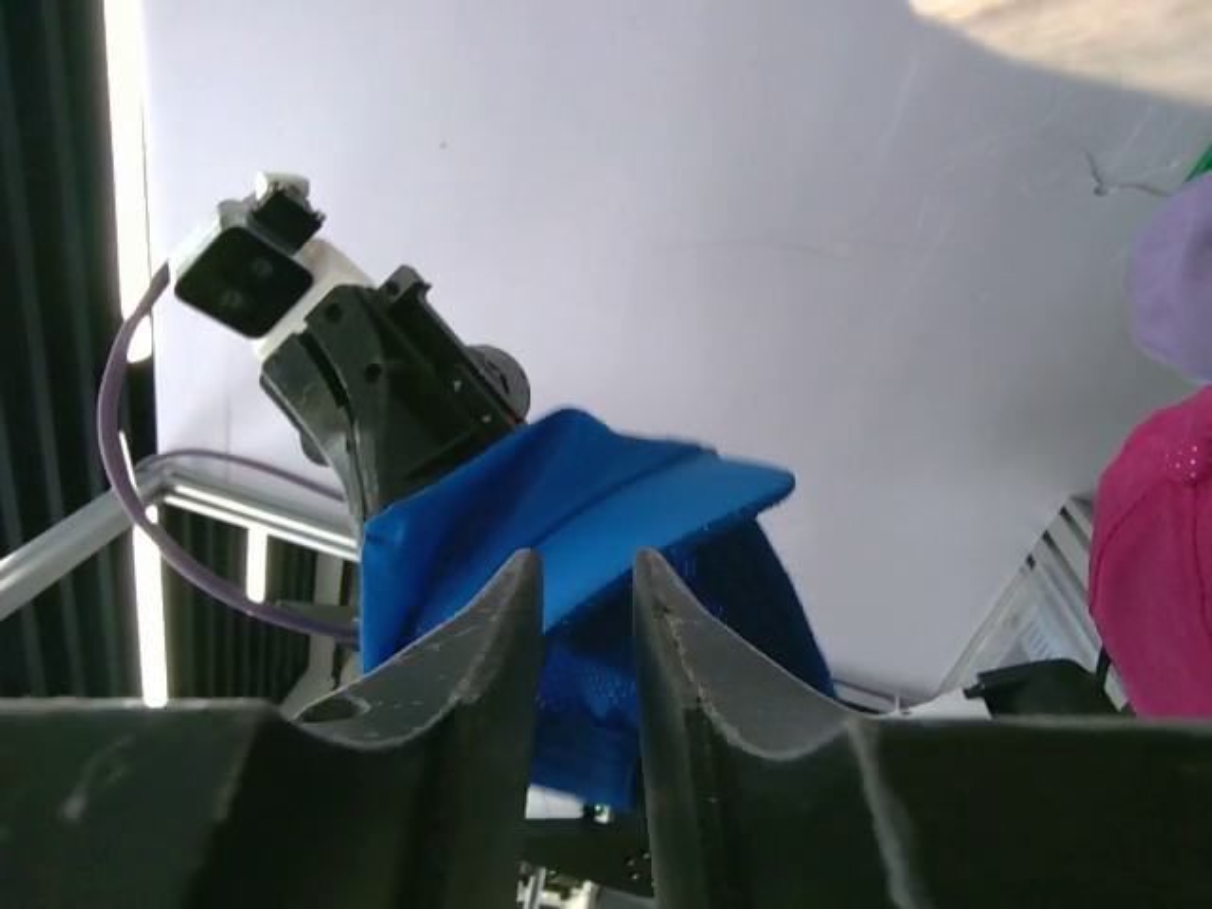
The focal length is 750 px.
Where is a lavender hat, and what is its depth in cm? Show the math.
Position in the image: (1171, 264)
Edges: (1169, 199), (1169, 366)
Size in pixels = 366 − 199 = 167 px
Real size ≈ 9.2 cm
Depth = focal length × real size / size in pixels = 750 × 9.2 / 167 = 41.3 cm
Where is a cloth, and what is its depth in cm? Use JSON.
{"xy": [574, 491], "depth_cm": 21.7}
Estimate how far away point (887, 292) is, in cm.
63.8
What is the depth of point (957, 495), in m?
0.714
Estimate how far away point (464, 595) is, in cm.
21.1
